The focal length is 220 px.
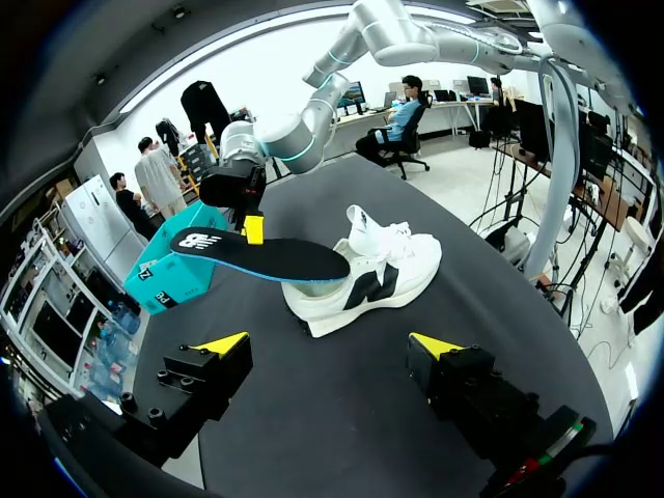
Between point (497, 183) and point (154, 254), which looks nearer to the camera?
point (154, 254)

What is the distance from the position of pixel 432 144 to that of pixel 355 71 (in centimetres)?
174.1

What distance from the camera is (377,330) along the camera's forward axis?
335 millimetres

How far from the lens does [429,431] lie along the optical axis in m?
0.19

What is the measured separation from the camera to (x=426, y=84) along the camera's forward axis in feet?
8.58

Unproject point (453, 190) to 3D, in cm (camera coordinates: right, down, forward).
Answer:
(125.3, -64.7, 189.9)

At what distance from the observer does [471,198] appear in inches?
67.82

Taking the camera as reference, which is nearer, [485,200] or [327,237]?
[327,237]

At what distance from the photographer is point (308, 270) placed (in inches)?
10.69

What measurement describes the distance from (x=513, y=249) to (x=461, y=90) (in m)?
3.84

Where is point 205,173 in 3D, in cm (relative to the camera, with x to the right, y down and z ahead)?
(-20.2, -13.1, 29.8)

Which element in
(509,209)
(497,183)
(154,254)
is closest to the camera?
(154,254)

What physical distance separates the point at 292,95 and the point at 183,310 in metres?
3.12

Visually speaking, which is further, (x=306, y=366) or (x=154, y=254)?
(x=154, y=254)

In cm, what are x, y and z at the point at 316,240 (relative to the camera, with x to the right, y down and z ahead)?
(-3.4, -3.7, 57.3)

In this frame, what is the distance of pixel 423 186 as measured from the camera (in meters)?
2.10

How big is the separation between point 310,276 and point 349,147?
10.887 feet

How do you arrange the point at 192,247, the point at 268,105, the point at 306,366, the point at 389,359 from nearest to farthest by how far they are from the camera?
the point at 192,247
the point at 389,359
the point at 306,366
the point at 268,105

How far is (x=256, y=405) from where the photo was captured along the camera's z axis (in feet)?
0.93

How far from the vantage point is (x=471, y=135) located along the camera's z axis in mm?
2635

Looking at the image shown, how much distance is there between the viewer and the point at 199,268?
0.55m

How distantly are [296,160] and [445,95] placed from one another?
11.677 feet

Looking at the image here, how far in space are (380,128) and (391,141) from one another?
8.05 inches
